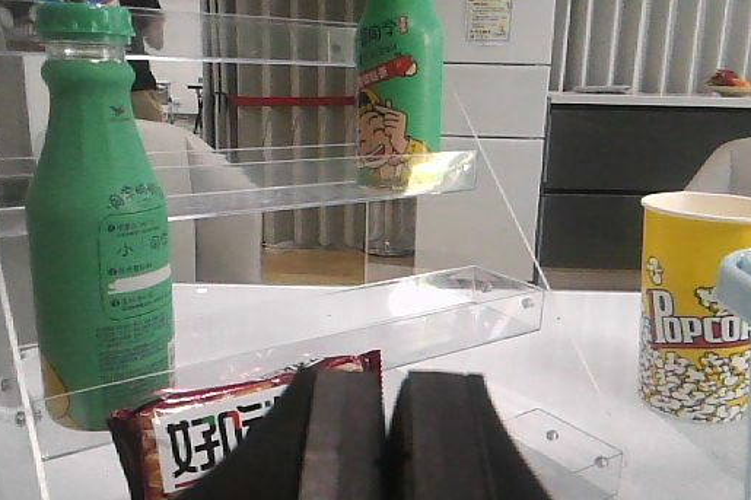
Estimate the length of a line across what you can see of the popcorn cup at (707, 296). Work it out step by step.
Physical size: about 19.6 cm
Edges: (688, 418), (724, 195)
Apparent size = sqrt((724 - 688)^2 + (418 - 195)^2) = 226 px
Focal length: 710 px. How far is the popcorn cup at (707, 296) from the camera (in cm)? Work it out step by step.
Depth = focal length * physical size / apparent size = 710 * 19.6 / 226 = 61.6 cm
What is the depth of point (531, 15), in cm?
323.3
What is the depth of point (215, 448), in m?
0.335
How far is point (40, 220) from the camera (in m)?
0.338
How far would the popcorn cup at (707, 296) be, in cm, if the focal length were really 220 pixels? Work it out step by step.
Depth = focal length * physical size / apparent size = 220 * 19.6 / 226 = 19.1 cm
